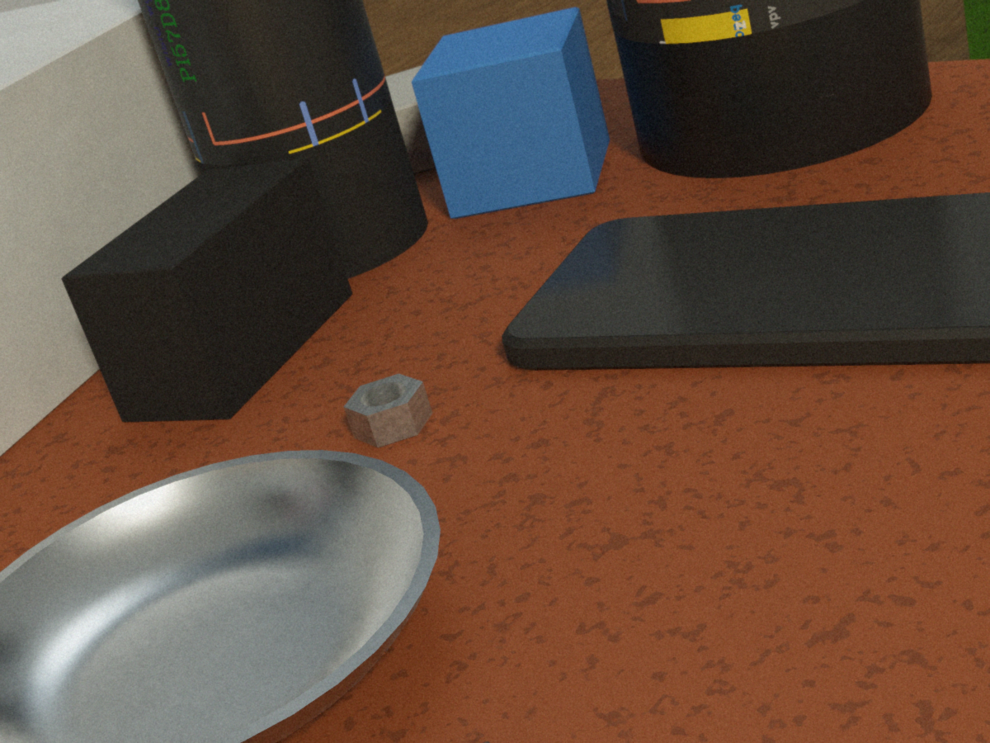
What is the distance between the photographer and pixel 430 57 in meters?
0.434

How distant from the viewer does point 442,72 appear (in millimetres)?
415

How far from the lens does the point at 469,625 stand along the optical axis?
0.252 meters

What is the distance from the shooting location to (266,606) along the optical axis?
266 millimetres

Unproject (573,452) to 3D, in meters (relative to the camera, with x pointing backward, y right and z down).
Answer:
(-0.295, 0.016, 0.017)

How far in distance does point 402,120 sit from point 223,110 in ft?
0.308

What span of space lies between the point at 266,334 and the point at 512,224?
0.295 feet

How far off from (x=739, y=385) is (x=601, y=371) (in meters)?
0.035

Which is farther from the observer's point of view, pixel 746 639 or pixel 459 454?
pixel 459 454

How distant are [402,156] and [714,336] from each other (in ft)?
0.485

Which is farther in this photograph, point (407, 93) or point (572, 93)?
point (407, 93)

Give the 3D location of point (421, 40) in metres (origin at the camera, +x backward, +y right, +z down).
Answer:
(-3.883, -0.198, -0.887)

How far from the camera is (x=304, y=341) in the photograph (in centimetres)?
38.1

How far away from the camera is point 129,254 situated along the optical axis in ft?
1.149

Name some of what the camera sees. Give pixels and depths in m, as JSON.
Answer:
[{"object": "nut", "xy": [388, 410], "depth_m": 0.315}]

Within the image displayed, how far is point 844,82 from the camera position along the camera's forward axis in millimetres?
393

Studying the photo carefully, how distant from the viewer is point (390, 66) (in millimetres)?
3714
